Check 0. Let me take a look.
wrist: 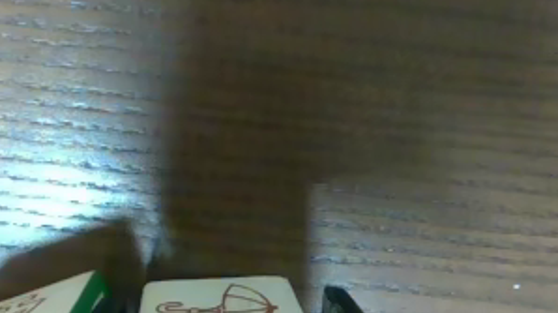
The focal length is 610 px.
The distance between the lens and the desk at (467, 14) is 5 inches.
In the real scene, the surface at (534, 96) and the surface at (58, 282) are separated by 4 inches, point to point.
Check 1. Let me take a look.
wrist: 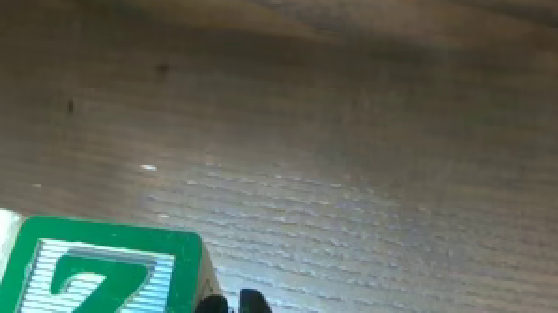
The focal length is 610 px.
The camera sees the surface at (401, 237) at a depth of 8 inches.
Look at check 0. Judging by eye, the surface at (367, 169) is 5 inches from the camera.
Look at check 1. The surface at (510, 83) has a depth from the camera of 8 inches.
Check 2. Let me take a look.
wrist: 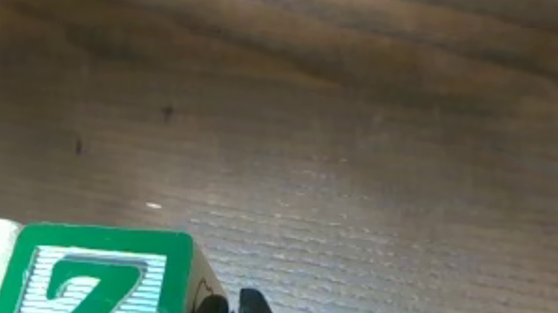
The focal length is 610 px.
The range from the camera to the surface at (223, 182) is 9 inches.
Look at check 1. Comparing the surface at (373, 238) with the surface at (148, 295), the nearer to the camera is the surface at (148, 295).
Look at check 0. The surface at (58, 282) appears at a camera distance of 5 inches.
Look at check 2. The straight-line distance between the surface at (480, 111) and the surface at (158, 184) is 4 inches.
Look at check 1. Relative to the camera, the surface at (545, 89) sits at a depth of 8 inches.
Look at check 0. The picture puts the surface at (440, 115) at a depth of 5 inches.
